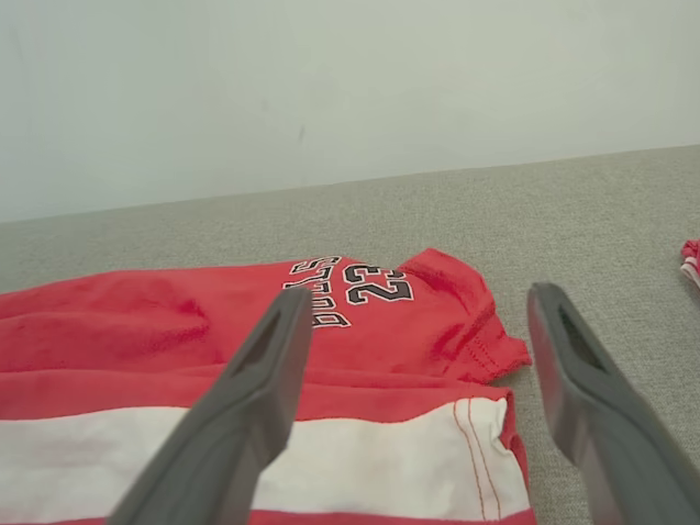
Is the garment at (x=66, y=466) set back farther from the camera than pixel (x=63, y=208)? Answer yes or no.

no

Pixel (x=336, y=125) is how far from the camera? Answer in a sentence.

That's 61.7 centimetres.

